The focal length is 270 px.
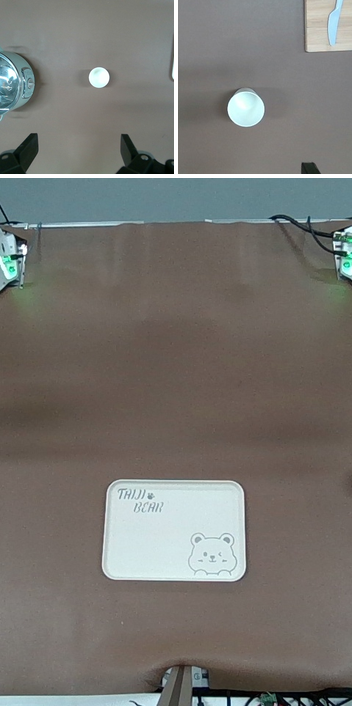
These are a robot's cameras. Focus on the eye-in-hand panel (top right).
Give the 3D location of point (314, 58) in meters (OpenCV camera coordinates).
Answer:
(0.115, -0.067, 0.630)

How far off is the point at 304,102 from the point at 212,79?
0.227 m

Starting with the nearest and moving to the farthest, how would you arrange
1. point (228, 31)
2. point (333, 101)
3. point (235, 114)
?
point (235, 114) < point (228, 31) < point (333, 101)

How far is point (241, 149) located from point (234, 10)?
337mm

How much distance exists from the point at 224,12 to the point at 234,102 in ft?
0.673

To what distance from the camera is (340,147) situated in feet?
2.245

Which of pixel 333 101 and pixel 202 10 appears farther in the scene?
pixel 333 101

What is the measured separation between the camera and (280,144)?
671mm

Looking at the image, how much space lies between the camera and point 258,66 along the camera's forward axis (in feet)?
2.045

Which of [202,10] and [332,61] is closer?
[202,10]

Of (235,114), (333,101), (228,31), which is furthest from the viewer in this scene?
(333,101)

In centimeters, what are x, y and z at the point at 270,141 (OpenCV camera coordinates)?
(1.3, 13.3, 66.6)

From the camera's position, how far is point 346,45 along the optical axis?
620mm

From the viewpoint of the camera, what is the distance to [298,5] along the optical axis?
601 mm

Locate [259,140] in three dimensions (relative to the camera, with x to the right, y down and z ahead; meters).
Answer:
(-0.016, 0.130, 0.663)

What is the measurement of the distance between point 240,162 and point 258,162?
4.5 centimetres

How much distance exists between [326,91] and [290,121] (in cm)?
11.2

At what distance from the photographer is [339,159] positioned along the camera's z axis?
2.269 feet

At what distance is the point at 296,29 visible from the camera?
613 millimetres

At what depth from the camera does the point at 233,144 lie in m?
0.660

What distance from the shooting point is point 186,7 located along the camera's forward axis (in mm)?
579

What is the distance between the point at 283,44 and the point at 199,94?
22.9cm

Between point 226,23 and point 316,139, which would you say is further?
point 316,139
